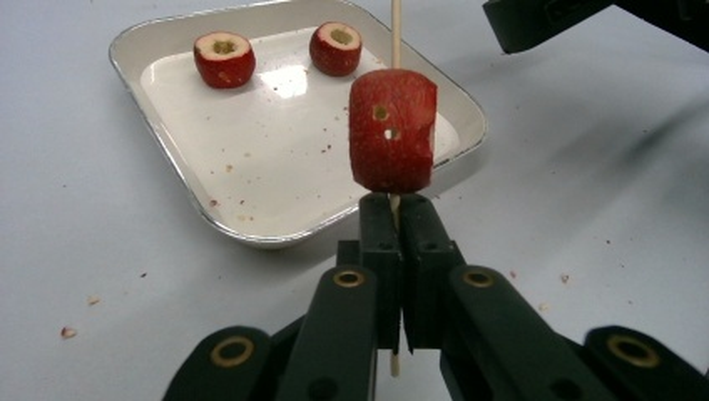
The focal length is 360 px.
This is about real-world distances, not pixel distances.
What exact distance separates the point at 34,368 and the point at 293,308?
0.077 metres

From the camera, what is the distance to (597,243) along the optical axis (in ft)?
0.577

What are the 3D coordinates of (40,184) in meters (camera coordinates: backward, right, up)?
(-0.141, -0.123, 0.006)

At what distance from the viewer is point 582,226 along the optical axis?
0.181 m

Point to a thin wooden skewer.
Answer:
(397, 34)

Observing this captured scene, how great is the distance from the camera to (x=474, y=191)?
18.2 centimetres

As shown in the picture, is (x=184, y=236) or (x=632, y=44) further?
(x=632, y=44)

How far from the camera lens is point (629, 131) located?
24.2cm

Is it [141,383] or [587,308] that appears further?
[587,308]

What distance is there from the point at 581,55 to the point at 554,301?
0.241m

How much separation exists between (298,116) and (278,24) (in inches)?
3.18

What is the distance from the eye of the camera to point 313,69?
0.697ft

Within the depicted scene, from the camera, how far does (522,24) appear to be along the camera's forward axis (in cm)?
13.5

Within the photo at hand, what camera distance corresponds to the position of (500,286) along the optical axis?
66 mm

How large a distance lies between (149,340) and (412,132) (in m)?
0.105

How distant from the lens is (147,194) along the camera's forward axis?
5.79 inches

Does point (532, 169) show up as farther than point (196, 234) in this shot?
Yes

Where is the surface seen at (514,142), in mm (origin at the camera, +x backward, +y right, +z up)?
(-211, 93, 34)
